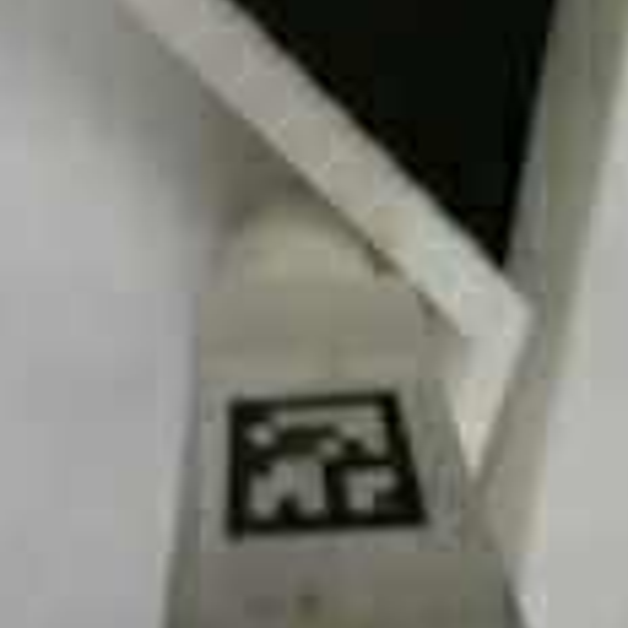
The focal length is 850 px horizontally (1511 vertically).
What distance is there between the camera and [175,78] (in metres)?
0.146

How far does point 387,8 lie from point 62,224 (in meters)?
0.061

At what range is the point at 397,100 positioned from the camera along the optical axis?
152mm

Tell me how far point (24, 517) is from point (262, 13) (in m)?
0.064

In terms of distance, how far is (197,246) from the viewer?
0.150m

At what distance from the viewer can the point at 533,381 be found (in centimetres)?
14.2

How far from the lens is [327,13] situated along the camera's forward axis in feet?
0.486

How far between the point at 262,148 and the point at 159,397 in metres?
0.031

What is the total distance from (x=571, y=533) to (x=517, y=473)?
0.033 feet

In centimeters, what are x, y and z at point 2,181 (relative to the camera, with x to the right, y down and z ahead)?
(-5.4, -1.3, 14.8)

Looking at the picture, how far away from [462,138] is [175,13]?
0.183ft

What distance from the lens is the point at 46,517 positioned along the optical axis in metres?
0.147

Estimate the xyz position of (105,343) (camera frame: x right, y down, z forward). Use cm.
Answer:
(-3.7, 0.3, 15.3)

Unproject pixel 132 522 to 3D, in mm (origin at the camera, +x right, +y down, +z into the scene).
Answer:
(-31, 20, 143)

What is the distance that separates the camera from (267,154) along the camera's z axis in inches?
5.92

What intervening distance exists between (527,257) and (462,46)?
24 mm

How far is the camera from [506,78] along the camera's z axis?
0.502ft

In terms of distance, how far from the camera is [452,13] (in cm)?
15.1
